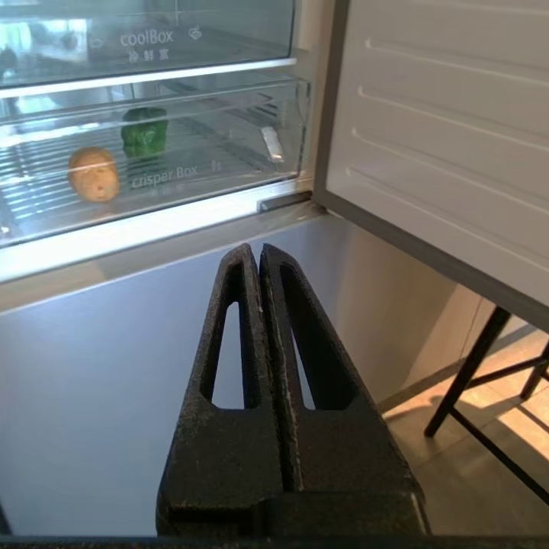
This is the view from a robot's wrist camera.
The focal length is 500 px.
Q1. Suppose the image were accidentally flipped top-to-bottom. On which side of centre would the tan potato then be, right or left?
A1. Left.

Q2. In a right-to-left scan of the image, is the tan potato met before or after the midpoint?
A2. After.

